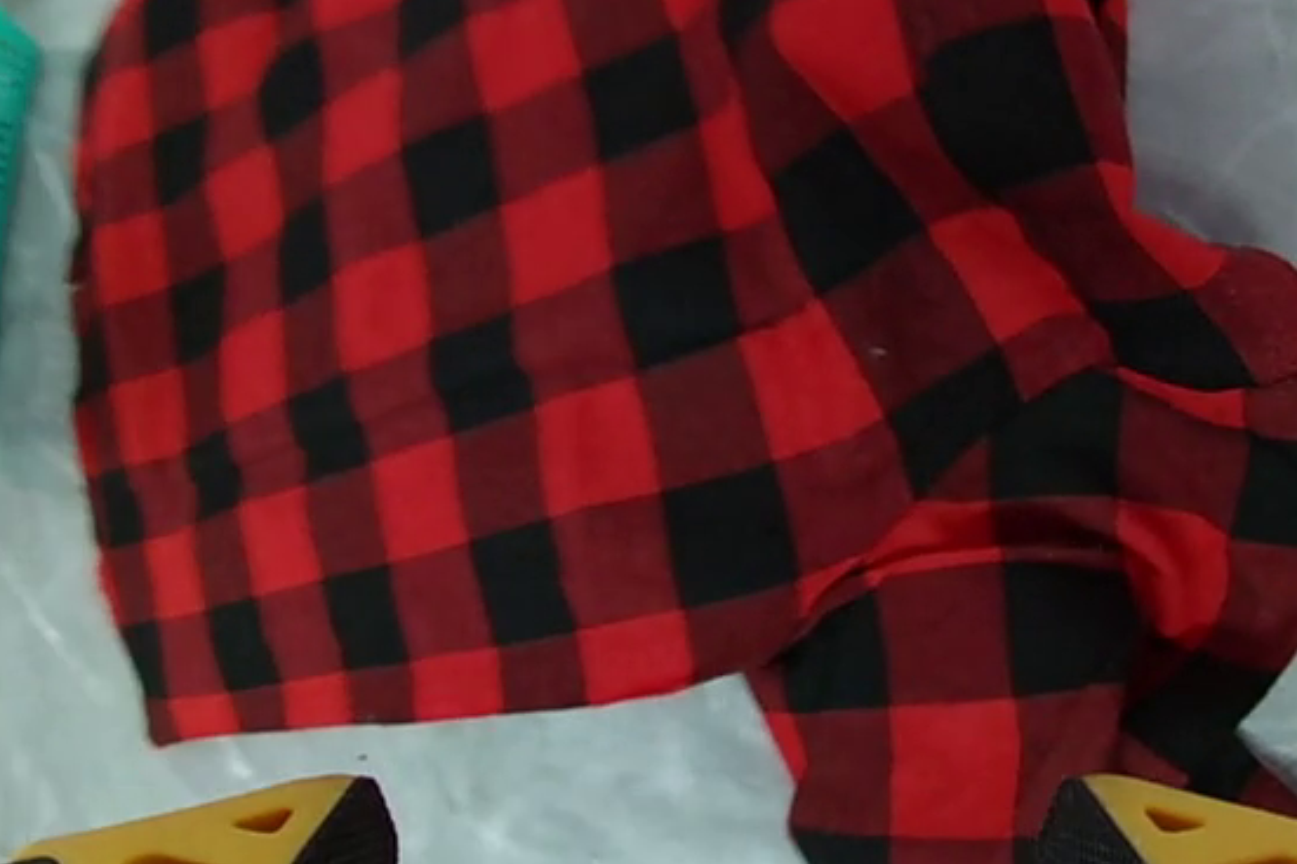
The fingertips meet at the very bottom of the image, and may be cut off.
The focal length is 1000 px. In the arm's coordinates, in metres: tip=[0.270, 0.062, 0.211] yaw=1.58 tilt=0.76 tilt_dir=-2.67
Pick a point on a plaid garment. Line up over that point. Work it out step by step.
Plaid garment: pixel (622, 274)
Spot straight below the gripper: (983, 637)
Error right in the image ~ -0.118 m
Error up in the image ~ 0.115 m
Image right, in the arm's axes = (cos(yaw), sin(yaw)) = (cos(1.58), sin(1.58)) = (-0.009, 1.000)
Image up, in the arm's axes = (-sin(yaw), cos(yaw)) = (-1.000, -0.009)
Move = error right * image right + error up * image up = -0.118 * (-0.009, 1.000) + 0.115 * (-1.000, -0.009) = (-0.114, -0.119) m
New position = tip + move = (0.270, 0.062) + (-0.114, -0.119) = (0.156, -0.057) m
Length of the move = sqrt((-0.114)**2 + (-0.119)**2) = 0.165 m
Lined up before moving (within 0.02 m)? 0.165 >= 0.02, so no
